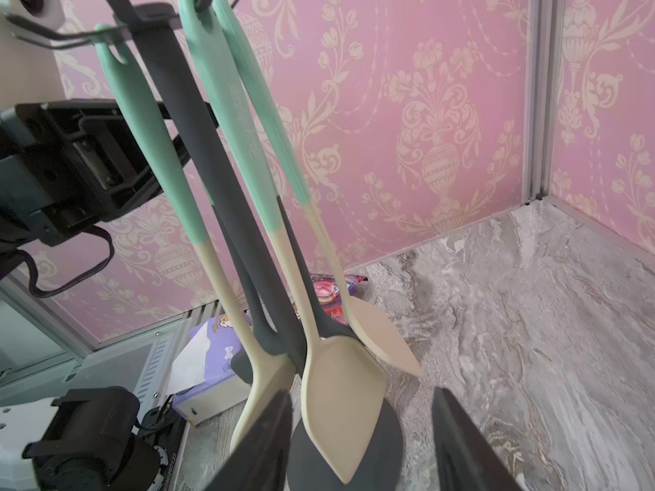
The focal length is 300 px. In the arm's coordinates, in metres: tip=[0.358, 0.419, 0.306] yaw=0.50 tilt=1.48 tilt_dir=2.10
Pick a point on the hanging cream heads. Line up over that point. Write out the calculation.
Hanging cream heads: pixel (343, 414)
Where the gripper would land: below the picture
Offset right in the picture ~ -0.054 m
Offset up in the picture ~ 0.085 m
Picture right, in the arm's axes = (cos(yaw), sin(yaw)) = (cos(0.50), sin(0.50)) = (0.878, 0.479)
Picture up, in the arm's axes = (-sin(yaw), cos(yaw)) = (-0.479, 0.878)
Move = offset right * picture right + offset up * picture up = -0.054 * (0.878, 0.479) + 0.085 * (-0.479, 0.878) = (-0.088, 0.049) m
Goal = tip + move = (0.358, 0.419) + (-0.088, 0.049) = (0.270, 0.468) m
Distance to move = sqrt((-0.088)**2 + 0.049**2) = 0.101 m
Already lined up (within 0.02 m)? 0.101 >= 0.02, so no
